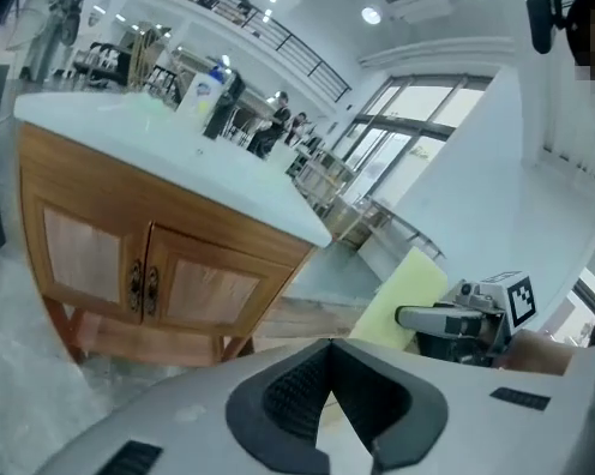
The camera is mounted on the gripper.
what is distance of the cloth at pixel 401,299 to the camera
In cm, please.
About 18.2 cm from the camera.
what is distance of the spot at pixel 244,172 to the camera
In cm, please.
About 38.0 cm from the camera.
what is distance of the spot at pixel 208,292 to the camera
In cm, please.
About 37.9 cm from the camera.
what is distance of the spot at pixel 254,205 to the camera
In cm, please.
About 29.1 cm from the camera.
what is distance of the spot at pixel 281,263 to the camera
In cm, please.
About 38.4 cm from the camera.
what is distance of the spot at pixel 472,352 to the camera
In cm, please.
About 13.4 cm from the camera.
